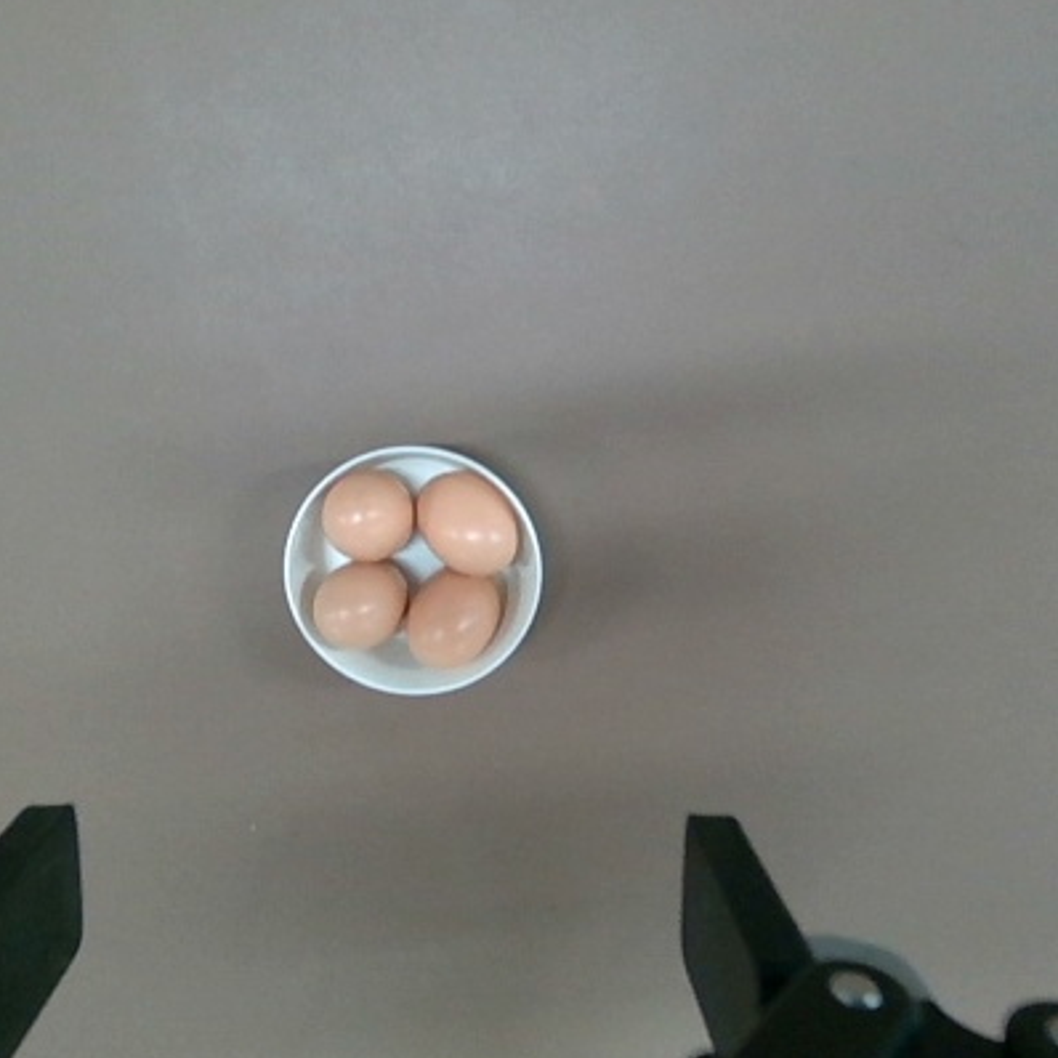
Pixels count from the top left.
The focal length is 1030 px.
Would a sticker reading 'bigger of the pair' be misplaced if it went on the egg at pixel [466, 522] rather than the white bowl at pixel [384, 668]?

yes

If the camera can't move and both are equally far away, which of the egg at pixel [466, 522] or the white bowl at pixel [384, 668] would need a more telephoto setting to fill the picture?

the egg

